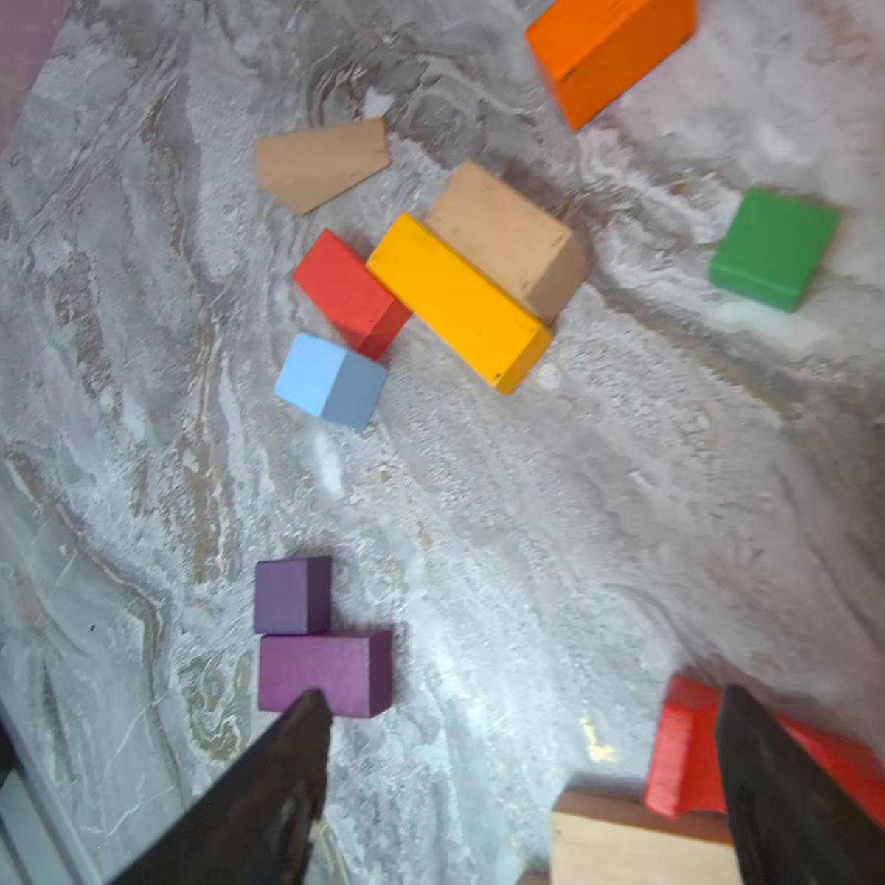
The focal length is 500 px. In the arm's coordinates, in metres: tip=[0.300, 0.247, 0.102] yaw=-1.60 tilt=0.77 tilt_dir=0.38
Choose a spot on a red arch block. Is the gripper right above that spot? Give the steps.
Red arch block: pixel (689, 750)
Where the gripper would land: (608, 645)
Gap right in the picture ≈ 0.027 m
Gap up in the picture ≈ -0.020 m
Picture right, in the arm's axes = (cos(yaw), sin(yaw)) = (cos(-1.60), sin(-1.60)) = (-0.029, -1.000)
Picture up, in the arm's axes = (-sin(yaw), cos(yaw)) = (1.000, -0.029)
Move = gap right * picture right + gap up * picture up = 0.027 * (-0.029, -1.000) + (-0.020) * (1.000, -0.029) = (-0.021, -0.026) m
New position = tip + move = (0.300, 0.247) + (-0.021, -0.026) = (0.279, 0.221) m
Length of the move = sqrt((-0.021)^2 + (-0.026)^2) = 0.033 m
Lined up (within 0.02 m)? 0.033 >= 0.02, so no
